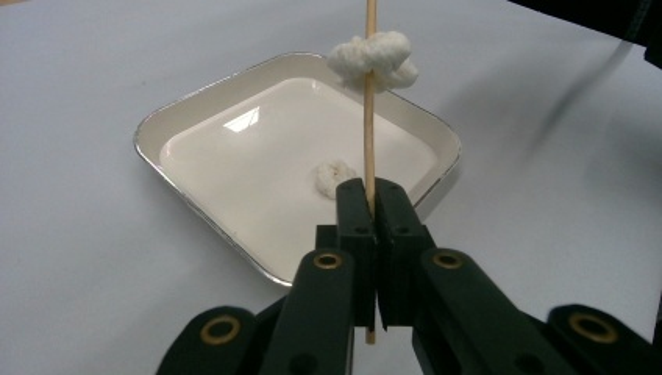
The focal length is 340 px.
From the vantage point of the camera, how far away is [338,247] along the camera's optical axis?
0.08 meters

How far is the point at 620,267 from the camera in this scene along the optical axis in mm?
180

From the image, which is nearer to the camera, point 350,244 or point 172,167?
point 350,244

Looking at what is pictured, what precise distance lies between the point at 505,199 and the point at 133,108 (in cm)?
24.6

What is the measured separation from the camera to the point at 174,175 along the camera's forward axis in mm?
188

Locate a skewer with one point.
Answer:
(370, 132)

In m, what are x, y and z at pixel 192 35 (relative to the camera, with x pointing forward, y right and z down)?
(0.294, -0.120, -0.133)

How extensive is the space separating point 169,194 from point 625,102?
1.227 feet

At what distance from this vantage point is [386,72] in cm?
10.3

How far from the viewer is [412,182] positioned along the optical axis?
0.670 feet

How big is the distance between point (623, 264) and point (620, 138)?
0.13 meters

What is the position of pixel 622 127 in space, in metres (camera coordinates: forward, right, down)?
(0.269, 0.235, -0.048)

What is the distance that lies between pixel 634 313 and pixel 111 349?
9.29 inches

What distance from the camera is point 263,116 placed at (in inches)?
9.05

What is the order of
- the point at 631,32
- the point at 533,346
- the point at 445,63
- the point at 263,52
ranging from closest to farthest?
the point at 533,346, the point at 263,52, the point at 445,63, the point at 631,32

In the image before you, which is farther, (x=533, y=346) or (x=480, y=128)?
(x=480, y=128)

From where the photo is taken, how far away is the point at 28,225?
0.529 ft

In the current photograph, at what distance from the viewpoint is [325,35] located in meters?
0.32
